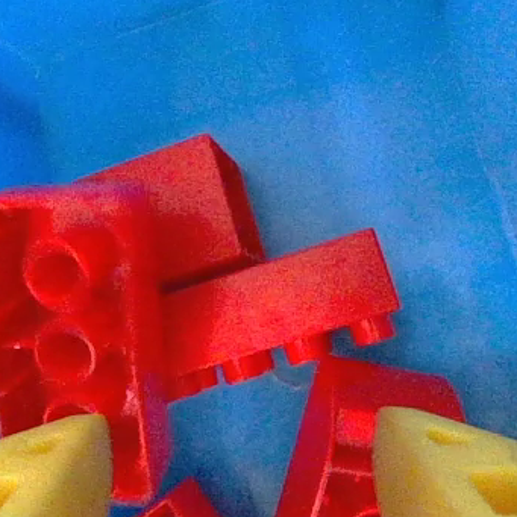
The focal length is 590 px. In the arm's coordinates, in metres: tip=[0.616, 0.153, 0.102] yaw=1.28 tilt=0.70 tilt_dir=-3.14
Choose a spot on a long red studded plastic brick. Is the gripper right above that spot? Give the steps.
Long red studded plastic brick: pixel (287, 302)
Going straight down, the gripper lands at: (306, 401)
Offset right in the picture: about 0.002 m
Offset up in the picture: about 0.024 m
Picture right, in the arm's axes = (cos(yaw), sin(yaw)) = (cos(1.28), sin(1.28)) = (0.287, 0.958)
Picture up, in the arm's axes = (-sin(yaw), cos(yaw)) = (-0.958, 0.287)
Move = offset right * picture right + offset up * picture up = 0.002 * (0.287, 0.958) + 0.024 * (-0.958, 0.287) = (-0.022, 0.009) m
New position = tip + move = (0.616, 0.153) + (-0.022, 0.009) = (0.594, 0.162) m
Length of the move = sqrt((-0.022)^2 + 0.009^2) = 0.024 m
Lined up (within 0.02 m)? 0.024 >= 0.02, so no
